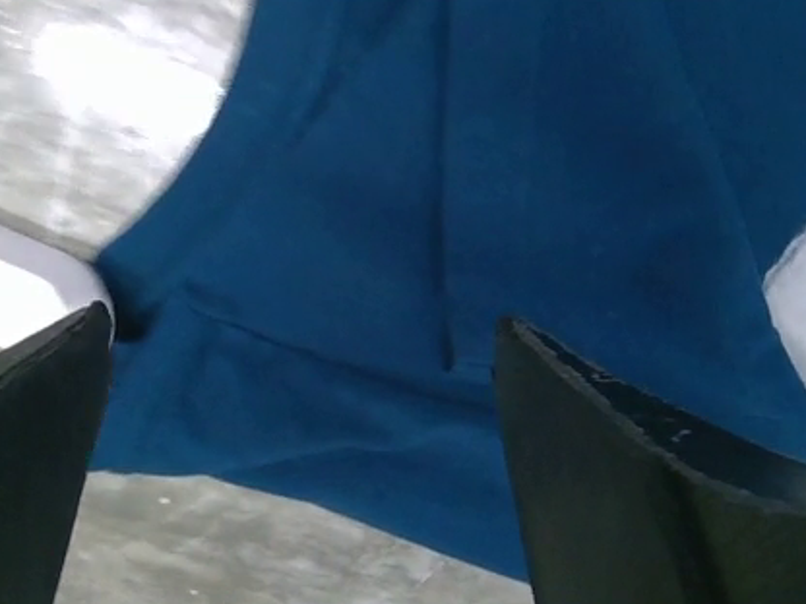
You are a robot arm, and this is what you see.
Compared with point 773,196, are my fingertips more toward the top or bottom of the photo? bottom
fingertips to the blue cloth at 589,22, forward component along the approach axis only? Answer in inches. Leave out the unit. 3.4
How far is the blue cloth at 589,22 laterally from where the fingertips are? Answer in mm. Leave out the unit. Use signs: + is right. 72
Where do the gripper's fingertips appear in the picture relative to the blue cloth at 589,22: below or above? below
